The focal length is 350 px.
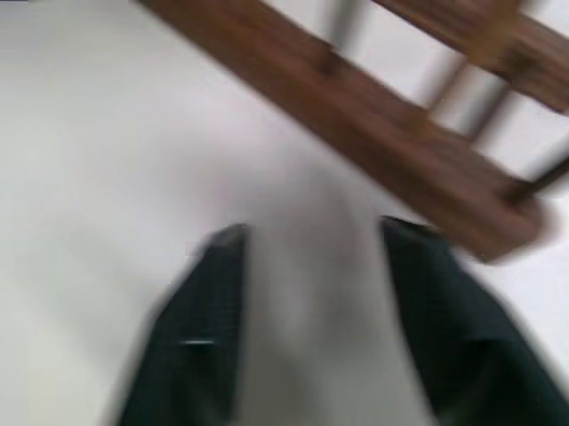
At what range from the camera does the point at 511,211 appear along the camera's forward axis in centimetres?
10.5

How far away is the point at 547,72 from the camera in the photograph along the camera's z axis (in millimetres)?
158

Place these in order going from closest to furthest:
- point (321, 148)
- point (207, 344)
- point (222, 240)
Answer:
point (207, 344), point (222, 240), point (321, 148)

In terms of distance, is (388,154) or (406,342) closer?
(406,342)

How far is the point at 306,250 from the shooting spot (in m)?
0.11

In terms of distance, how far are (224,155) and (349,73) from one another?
5.3 centimetres

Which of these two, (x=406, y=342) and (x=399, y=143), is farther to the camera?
(x=399, y=143)

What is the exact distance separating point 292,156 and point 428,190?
4.9 cm

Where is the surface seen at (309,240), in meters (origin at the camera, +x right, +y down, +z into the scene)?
(0.010, 0.009, 0.112)

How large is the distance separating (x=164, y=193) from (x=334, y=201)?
58 millimetres

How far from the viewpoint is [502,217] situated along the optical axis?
104mm

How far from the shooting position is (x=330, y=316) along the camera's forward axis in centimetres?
9.9

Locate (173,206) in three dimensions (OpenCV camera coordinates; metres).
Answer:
(-0.034, -0.002, 0.112)

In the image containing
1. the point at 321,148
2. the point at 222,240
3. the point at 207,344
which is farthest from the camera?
the point at 321,148

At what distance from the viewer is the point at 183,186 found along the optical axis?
11.7cm

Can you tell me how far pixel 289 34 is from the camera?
0.13 metres

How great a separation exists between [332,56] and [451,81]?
4.2 centimetres

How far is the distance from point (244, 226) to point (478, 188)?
7.3 cm

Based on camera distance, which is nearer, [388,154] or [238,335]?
[238,335]

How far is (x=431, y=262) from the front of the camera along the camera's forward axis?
71 mm

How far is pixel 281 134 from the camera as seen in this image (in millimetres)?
136

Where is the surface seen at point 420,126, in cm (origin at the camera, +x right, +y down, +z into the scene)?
(4.6, -2.8, 11.5)
